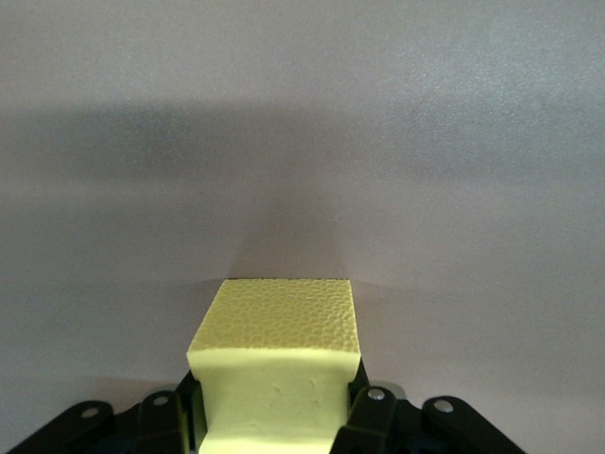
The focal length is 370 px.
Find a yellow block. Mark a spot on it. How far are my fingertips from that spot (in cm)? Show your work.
Where the fingertips would meet: pixel (280, 361), depth ≈ 16.4 cm
Yellow block: pixel (274, 355), depth ≈ 12.3 cm
Ahead = object depth - fingertip depth = 12.3 - 16.4 = -4.1 cm
Right of the fingertips ≈ 0.1 cm
Down from the fingertips ≈ -1.7 cm
Distance = √(ahead² + right² + down²) = √((-4.1)² + 0.1² + (-1.7)²) = 4.4 cm
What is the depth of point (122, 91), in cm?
15.7
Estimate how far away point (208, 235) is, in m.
0.173
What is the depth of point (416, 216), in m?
0.165
